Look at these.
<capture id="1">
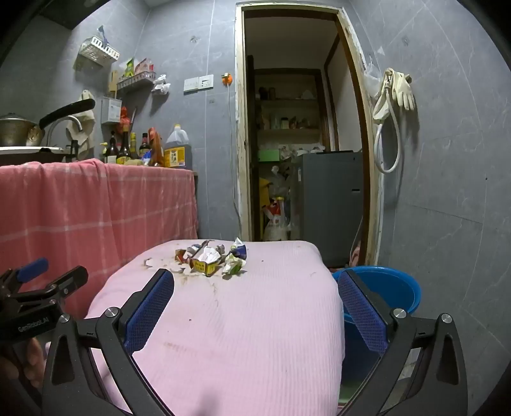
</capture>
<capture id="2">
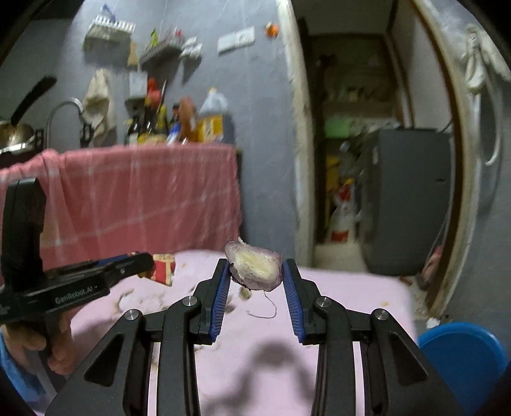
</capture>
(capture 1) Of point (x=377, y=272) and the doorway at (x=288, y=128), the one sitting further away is the doorway at (x=288, y=128).
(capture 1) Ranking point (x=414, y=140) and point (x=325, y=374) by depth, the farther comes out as point (x=414, y=140).
